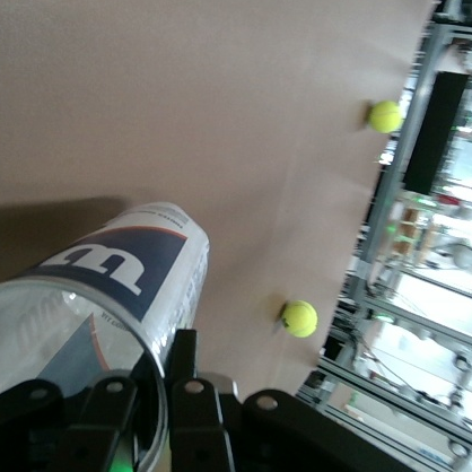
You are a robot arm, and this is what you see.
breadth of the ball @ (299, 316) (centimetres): 6
